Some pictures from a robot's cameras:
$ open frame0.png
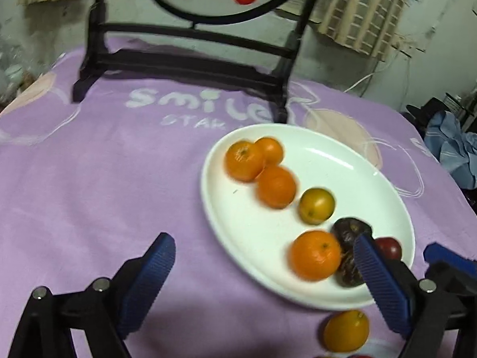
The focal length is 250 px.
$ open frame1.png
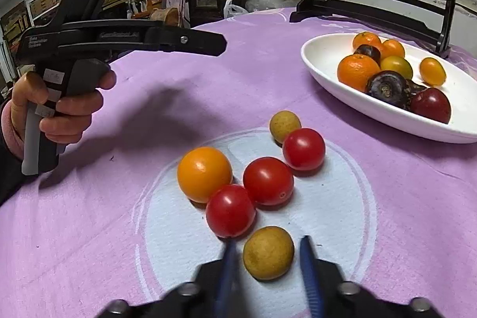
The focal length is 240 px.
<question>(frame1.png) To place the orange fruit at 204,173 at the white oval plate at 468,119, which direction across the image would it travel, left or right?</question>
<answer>right</answer>
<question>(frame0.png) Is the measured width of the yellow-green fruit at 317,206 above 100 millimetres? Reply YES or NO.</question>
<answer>NO</answer>
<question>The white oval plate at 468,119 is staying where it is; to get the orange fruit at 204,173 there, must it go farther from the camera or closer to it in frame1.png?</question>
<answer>farther</answer>
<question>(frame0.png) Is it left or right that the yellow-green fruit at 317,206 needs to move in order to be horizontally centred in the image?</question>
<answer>left</answer>
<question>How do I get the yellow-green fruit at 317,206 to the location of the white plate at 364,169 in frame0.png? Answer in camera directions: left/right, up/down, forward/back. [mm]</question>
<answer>right 93 millimetres, then up 35 millimetres, then forward 100 millimetres</answer>
